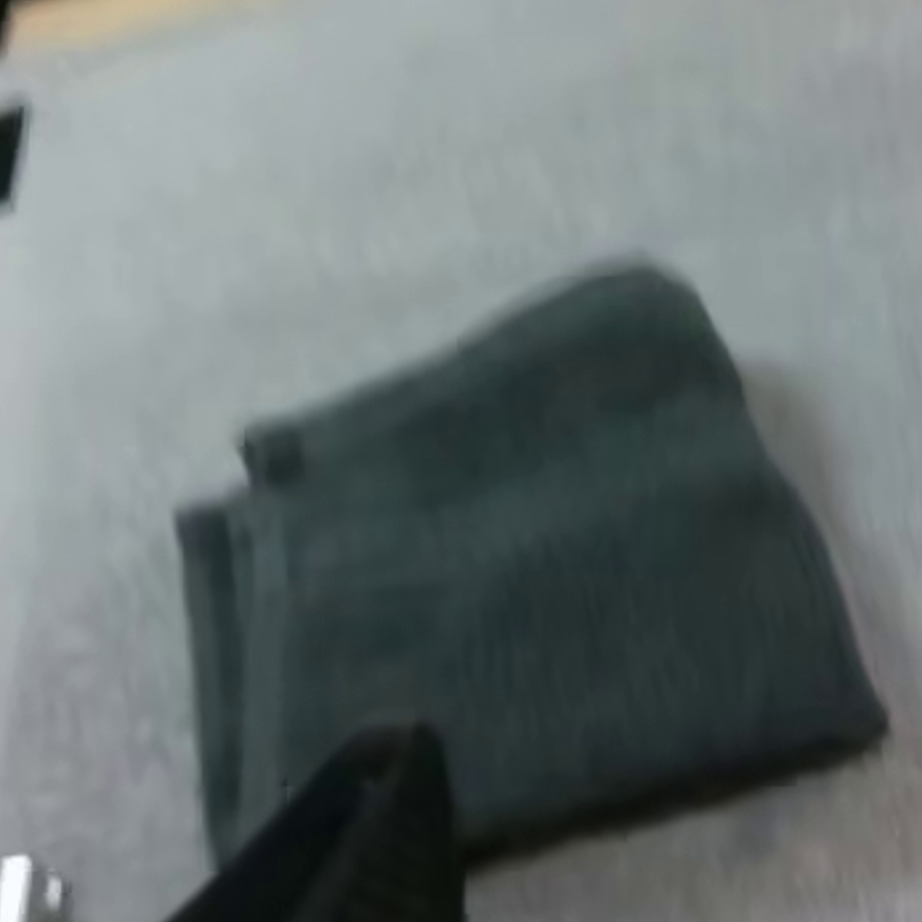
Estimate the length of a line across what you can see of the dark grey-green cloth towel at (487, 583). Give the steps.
Actual size ≈ 14.6 cm
Edge pixels: (198, 669), (792, 494)
Size in the image = √((792 − 198)² + (669 − 494)²) = 619 px
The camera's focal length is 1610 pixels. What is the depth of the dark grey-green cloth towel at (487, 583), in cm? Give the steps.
Distance from the camera = focal length × actual size ÷ size in the image = 1610 × 14.6 ÷ 619 = 38.0 cm
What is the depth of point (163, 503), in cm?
44.2
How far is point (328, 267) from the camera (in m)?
0.506
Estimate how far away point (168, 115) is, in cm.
59.8
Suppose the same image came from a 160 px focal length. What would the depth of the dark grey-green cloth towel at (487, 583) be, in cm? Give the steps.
Distance from the camera = focal length × actual size ÷ size in the image = 160 × 14.6 ÷ 619 = 3.8 cm
